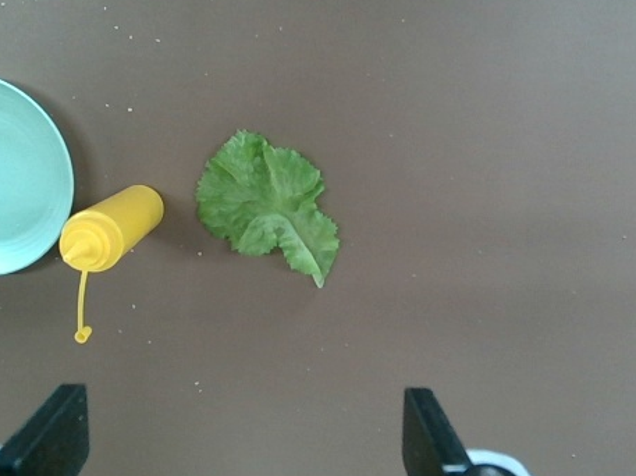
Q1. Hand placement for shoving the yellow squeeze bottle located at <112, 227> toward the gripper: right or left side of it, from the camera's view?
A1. left

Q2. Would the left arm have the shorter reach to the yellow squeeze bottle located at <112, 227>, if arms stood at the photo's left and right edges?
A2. yes

